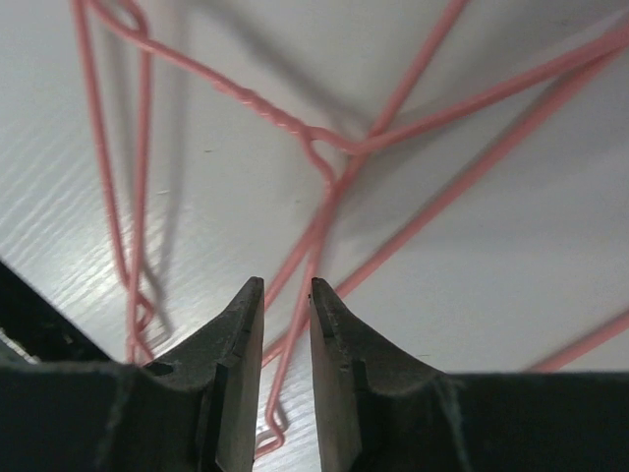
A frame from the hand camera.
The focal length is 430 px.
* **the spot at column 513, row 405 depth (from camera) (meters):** 0.033
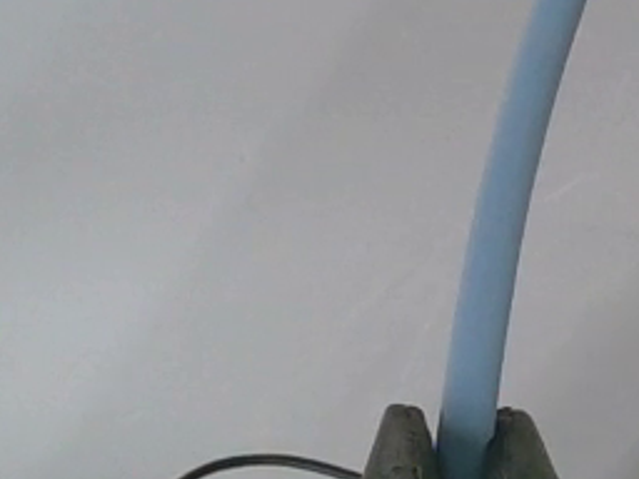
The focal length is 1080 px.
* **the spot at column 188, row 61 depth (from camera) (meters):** 0.657
